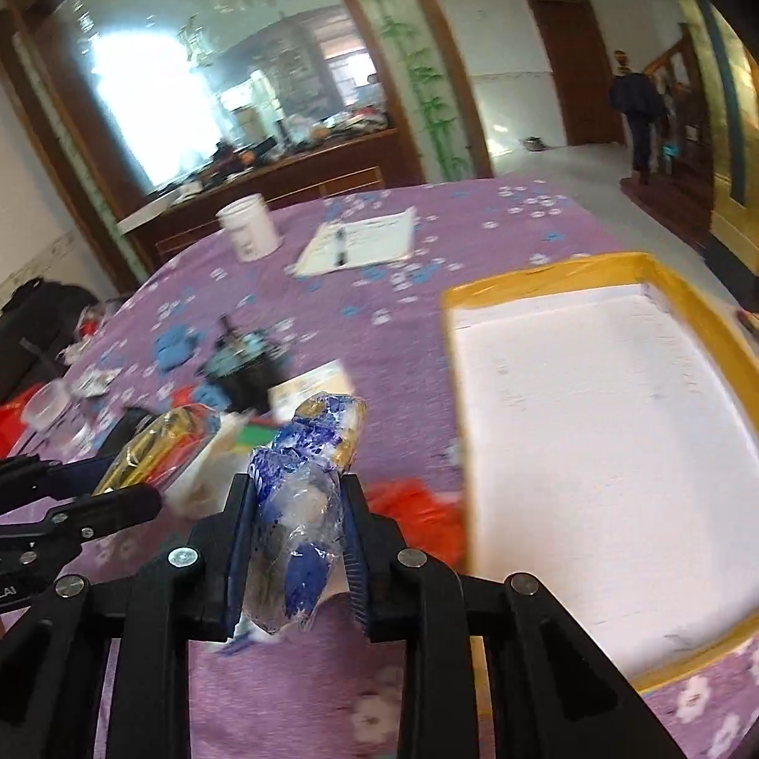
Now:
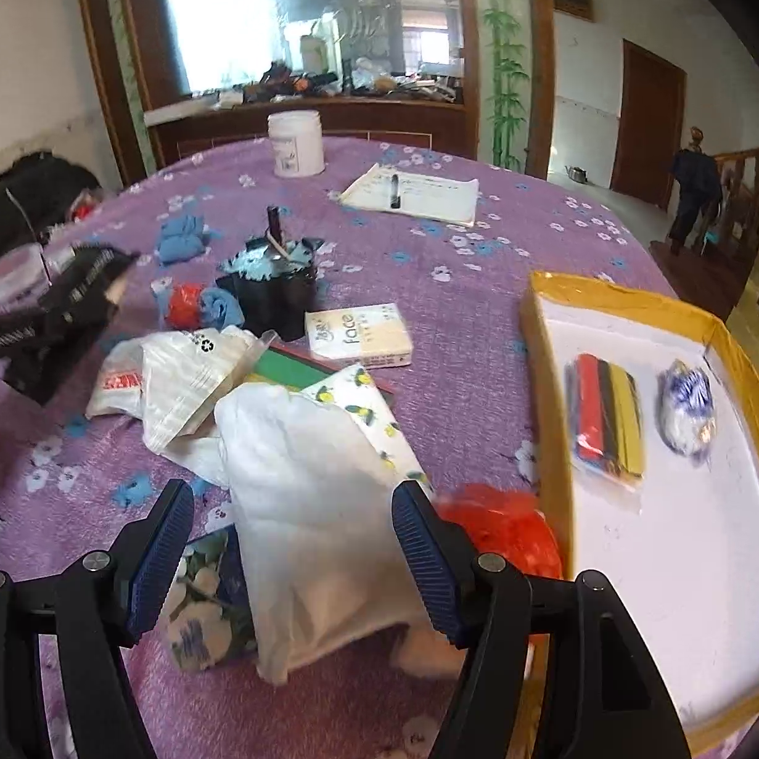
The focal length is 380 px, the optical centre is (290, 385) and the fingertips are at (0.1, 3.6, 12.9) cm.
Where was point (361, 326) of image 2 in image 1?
[312, 387]
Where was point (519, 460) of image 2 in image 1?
[451, 454]
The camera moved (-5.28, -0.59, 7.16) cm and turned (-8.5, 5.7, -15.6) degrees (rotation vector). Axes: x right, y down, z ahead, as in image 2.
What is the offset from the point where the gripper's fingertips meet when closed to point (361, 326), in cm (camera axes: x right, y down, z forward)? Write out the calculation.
Match in image 1: (312, 387)
Lens distortion: small
Corrected for the turn = (312, 387) rotated by (8.5, -5.7, 15.6) degrees = (281, 332)
Shift in x = 281 - 361 = -80 px
Pixels from centre = 281 - 290 = -9 px
Depth = (focal length * move right - pixels from centre * move ahead) / shift = (380 * (-5.28) - (-9) * 7.16) / (-80) = (-2006.4 - (-64.44)) / (-80) = -1941.96 / (-80) = 24.3 cm
Right of the camera: about 4.7 cm
Down from the camera: about -3.9 cm
Offset = (right, down, depth) - fingertips = (4.7, -3.9, 24.3) - (0.1, 3.6, 12.9) = (4.6, -7.5, 11.4) cm
If I closed now, would that point be between the fingertips? no
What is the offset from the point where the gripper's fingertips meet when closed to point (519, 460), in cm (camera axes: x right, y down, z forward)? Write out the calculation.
Match in image 1: (451, 454)
Lens distortion: too large to triangulate
Depth by eye: about 17.9 cm
Right of the camera: about 12.6 cm
Down from the camera: about 4.1 cm
Offset = (right, down, depth) - fingertips = (12.6, 4.1, 17.9) - (0.1, 3.6, 12.9) = (12.5, 0.5, 5.0) cm
If I closed now, would that point be between the fingertips? no
